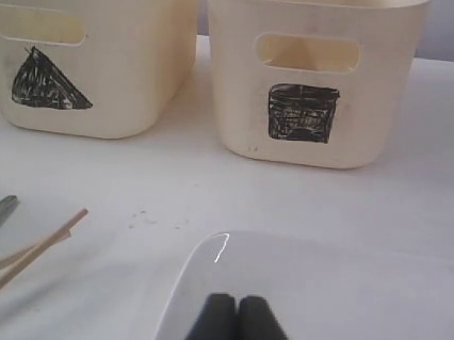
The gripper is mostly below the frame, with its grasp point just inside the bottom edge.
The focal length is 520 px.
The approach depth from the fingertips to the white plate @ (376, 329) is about 175 millimeters.
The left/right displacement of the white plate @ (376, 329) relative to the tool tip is 90 millimeters to the right.
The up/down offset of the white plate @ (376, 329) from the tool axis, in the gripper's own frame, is 125 millimeters down.
